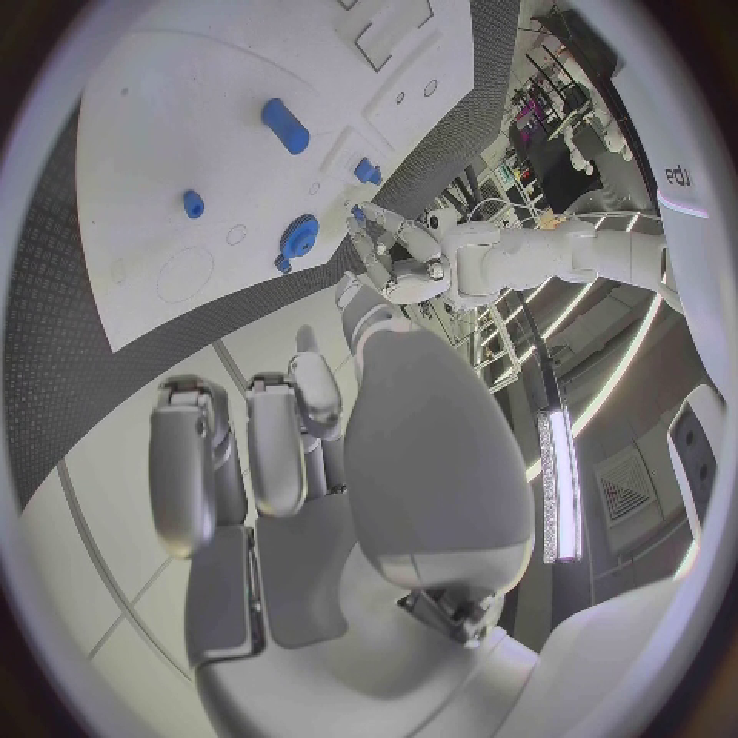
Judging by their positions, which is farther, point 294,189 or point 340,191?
point 340,191

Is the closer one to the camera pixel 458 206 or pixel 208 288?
pixel 208 288

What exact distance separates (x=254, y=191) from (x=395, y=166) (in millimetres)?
245

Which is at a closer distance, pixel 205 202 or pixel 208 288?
pixel 205 202

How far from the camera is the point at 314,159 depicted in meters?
0.171

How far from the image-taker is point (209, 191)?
116 mm

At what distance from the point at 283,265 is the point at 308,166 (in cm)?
13.1

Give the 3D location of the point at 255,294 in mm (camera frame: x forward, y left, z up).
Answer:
(315, 180, 100)

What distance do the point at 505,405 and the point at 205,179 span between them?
3.023 metres

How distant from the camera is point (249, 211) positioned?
16.9cm

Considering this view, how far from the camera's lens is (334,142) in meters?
0.166

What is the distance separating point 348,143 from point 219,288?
8.28 inches

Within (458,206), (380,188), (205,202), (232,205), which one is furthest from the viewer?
(458,206)

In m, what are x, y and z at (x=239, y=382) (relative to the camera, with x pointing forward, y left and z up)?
(1.001, 0.664, -0.060)

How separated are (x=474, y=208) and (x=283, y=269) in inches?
27.14

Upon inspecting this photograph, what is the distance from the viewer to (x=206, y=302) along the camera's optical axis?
22.2 cm

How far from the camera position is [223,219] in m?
0.150

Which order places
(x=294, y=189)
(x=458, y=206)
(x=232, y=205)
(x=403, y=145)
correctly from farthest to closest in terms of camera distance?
(x=458, y=206) → (x=403, y=145) → (x=294, y=189) → (x=232, y=205)

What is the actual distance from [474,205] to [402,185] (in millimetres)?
472

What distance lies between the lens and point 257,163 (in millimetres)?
130

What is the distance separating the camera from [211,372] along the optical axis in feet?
2.934

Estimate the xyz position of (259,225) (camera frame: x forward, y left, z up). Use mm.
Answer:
(196, 117, 130)

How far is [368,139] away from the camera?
0.186m
